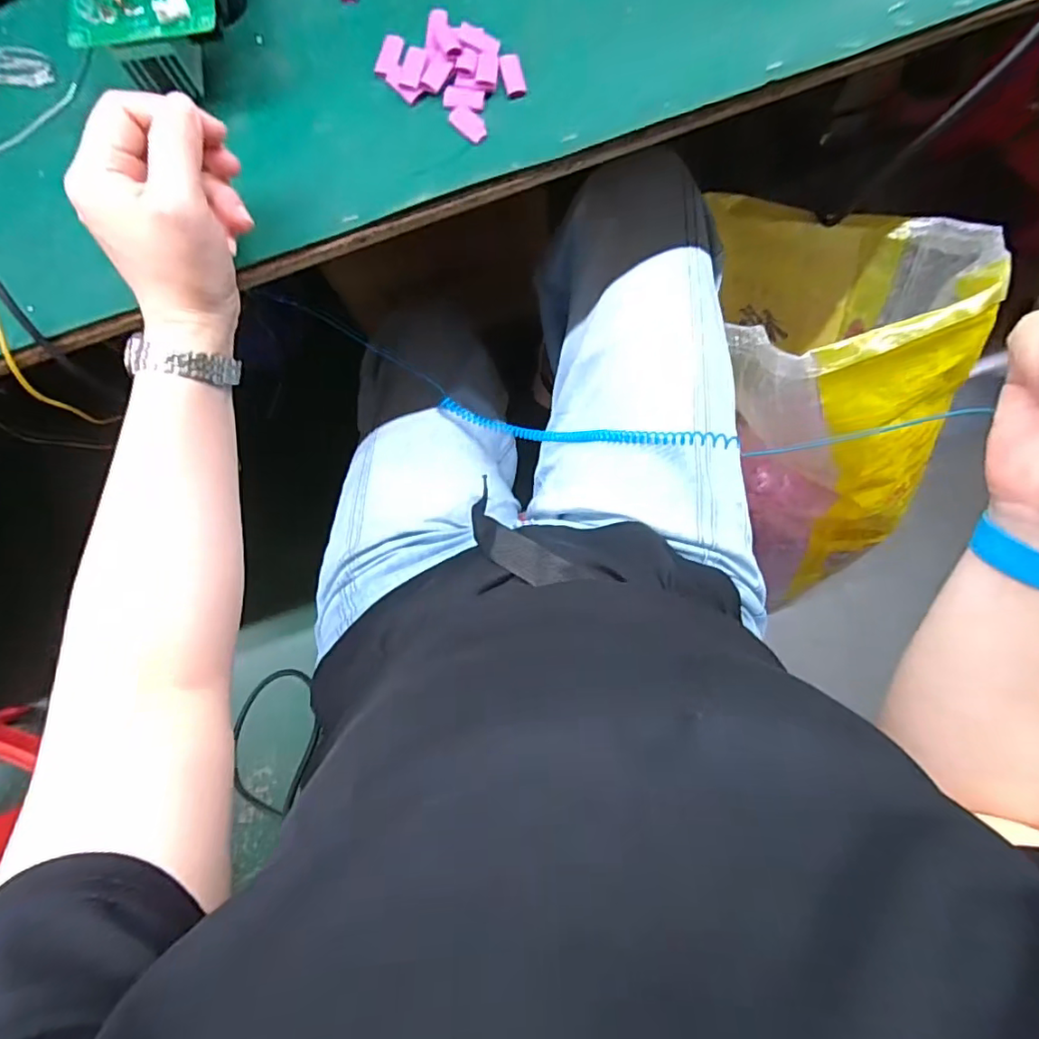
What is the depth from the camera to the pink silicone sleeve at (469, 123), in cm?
34.0
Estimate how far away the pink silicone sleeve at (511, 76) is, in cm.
34.2
